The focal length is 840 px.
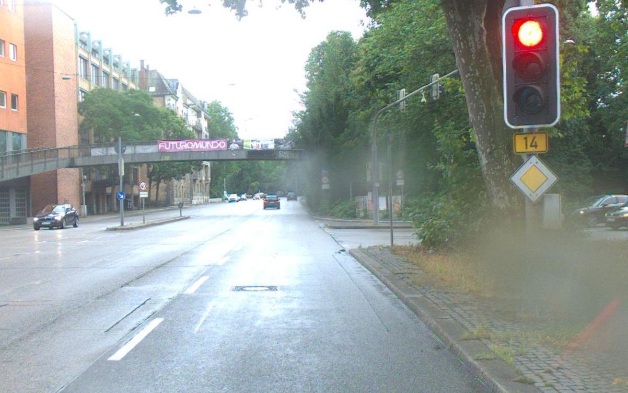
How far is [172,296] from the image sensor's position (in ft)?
43.5

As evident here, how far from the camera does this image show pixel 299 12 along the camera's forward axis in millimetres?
27780

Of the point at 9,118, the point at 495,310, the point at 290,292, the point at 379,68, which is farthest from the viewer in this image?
the point at 9,118

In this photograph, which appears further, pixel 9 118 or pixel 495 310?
pixel 9 118

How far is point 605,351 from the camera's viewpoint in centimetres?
780

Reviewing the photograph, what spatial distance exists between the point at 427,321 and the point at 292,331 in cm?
176

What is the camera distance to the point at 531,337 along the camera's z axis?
8.39m

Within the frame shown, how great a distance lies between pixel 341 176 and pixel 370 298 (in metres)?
49.4

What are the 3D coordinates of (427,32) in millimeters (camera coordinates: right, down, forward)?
(7063, -9763, 52776)

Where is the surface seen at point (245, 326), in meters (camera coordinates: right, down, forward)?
(-0.83, 1.50, 10.17)

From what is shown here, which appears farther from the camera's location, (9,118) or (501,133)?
(9,118)

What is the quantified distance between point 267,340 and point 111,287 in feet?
22.1

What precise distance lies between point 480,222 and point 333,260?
12.3 ft

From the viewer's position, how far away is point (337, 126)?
64.2m

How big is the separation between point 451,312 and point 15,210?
6421 cm

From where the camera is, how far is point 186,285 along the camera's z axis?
1496 cm

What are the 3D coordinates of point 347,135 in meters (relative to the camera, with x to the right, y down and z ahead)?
(2.46, -4.31, 62.27)

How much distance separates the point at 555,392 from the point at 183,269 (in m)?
13.3

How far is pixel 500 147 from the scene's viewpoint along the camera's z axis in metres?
22.5

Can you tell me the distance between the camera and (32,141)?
252 feet

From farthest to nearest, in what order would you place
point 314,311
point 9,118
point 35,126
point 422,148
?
point 35,126 → point 9,118 → point 422,148 → point 314,311

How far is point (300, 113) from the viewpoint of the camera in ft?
233

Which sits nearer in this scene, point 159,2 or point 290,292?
point 290,292
